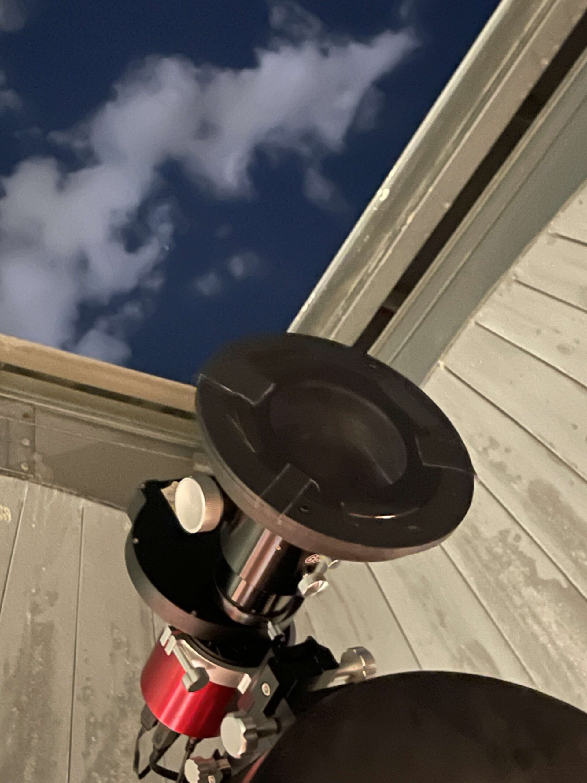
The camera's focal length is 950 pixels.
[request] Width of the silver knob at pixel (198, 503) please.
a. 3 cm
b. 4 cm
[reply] b. 4 cm
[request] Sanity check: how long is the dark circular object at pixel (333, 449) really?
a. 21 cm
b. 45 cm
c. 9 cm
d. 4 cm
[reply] a. 21 cm
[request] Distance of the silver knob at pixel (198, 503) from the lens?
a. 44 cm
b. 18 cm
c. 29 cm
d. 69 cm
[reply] d. 69 cm
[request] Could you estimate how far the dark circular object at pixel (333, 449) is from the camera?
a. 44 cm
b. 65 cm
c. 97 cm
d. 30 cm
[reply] b. 65 cm
